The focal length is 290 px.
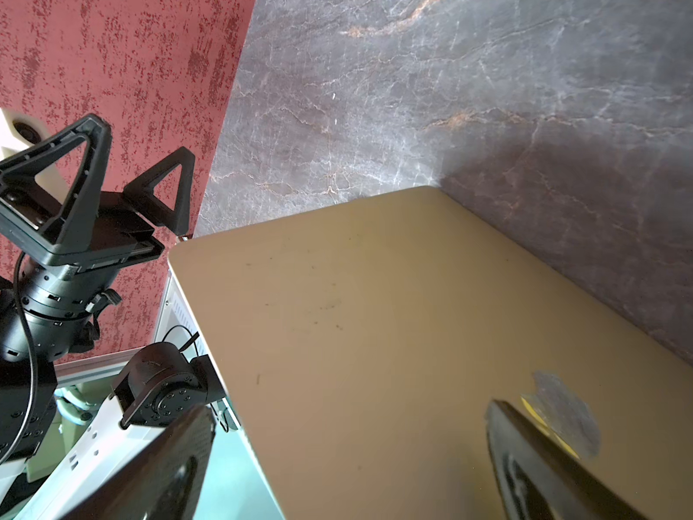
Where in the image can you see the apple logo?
(564, 413)

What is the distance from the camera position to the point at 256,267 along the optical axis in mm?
136

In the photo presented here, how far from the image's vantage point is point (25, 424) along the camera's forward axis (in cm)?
23.9

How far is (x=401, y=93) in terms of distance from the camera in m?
0.285

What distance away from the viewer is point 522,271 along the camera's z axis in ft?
0.637

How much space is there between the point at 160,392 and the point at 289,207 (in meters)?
0.253

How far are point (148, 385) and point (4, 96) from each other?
0.392 m

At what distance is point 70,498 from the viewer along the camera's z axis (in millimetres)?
304

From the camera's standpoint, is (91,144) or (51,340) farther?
(51,340)

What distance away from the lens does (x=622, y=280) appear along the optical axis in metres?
0.189

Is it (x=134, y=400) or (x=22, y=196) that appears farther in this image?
(x=134, y=400)

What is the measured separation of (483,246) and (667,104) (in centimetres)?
12.9

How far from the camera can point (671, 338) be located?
176mm

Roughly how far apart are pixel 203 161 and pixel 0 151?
1.217 ft

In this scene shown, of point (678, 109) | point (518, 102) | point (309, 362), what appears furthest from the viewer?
point (518, 102)

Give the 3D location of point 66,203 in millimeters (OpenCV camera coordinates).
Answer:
(-179, -34, 183)

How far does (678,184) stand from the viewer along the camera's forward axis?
0.173 meters

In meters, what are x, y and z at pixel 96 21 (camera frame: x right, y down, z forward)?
(-0.338, -0.301, 0.383)
